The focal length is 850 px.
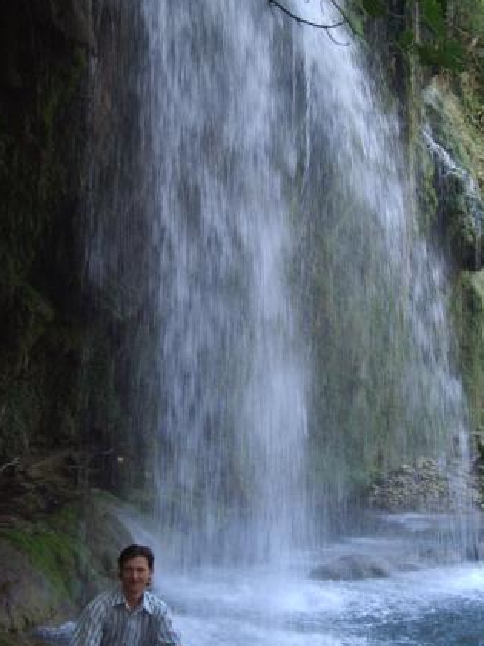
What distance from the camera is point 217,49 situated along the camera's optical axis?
30.6 feet

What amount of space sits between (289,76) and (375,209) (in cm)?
382

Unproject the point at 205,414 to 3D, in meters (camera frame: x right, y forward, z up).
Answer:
(-0.48, 11.12, -1.19)

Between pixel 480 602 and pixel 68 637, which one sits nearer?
pixel 68 637

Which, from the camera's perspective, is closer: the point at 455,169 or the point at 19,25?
the point at 19,25

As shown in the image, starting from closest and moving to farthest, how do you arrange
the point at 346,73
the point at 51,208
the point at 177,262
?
1. the point at 51,208
2. the point at 177,262
3. the point at 346,73

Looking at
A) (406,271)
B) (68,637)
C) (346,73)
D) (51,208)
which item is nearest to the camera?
(68,637)

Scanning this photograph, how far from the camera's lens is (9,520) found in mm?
7910

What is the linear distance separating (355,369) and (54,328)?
23.7 feet

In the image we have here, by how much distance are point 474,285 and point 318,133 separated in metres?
8.41

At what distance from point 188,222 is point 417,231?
6.85m

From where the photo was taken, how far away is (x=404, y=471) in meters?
16.1

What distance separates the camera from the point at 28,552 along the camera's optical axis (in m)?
7.11

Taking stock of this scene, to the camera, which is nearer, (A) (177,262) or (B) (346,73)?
(A) (177,262)

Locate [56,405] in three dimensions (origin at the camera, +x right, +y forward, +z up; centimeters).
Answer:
(-205, 935, -91)

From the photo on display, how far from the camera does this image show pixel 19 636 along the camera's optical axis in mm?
6187

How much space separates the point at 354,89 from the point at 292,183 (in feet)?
6.22

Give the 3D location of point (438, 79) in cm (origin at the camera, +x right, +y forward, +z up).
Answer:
(405, 1777, 502)

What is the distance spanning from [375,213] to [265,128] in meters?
3.83

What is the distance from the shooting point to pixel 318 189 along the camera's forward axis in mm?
11900

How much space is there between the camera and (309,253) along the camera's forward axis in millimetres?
12634

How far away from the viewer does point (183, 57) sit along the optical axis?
8.98 metres

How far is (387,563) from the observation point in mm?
9648
